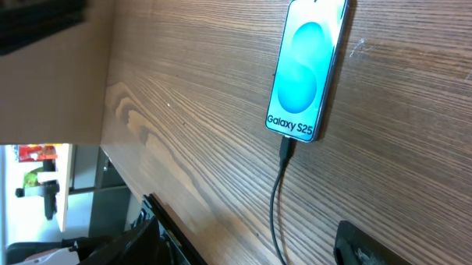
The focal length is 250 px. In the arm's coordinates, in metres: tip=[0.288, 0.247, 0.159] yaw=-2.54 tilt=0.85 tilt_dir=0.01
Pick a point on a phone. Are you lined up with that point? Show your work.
Phone: pixel (316, 15)
Going straight down, the gripper lands at: (383, 181)
Gap right in the image ≈ -0.059 m
Gap up in the image ≈ 0.160 m
Image right, in the arm's axes = (cos(yaw), sin(yaw)) = (cos(-2.54), sin(-2.54)) = (-0.824, -0.566)
Image up, in the arm's axes = (-sin(yaw), cos(yaw)) = (0.566, -0.824)
Move = gap right × image right + gap up × image up = -0.059 × (-0.824, -0.566) + 0.160 × (0.566, -0.824) = (0.139, -0.098) m
New position = tip + move = (0.288, 0.247) + (0.139, -0.098) = (0.427, 0.149) m
Length of the move = √(0.139² + (-0.098)²) = 0.170 m
Lined up (within 0.02 m)? 0.170 ≥ 0.02, so no
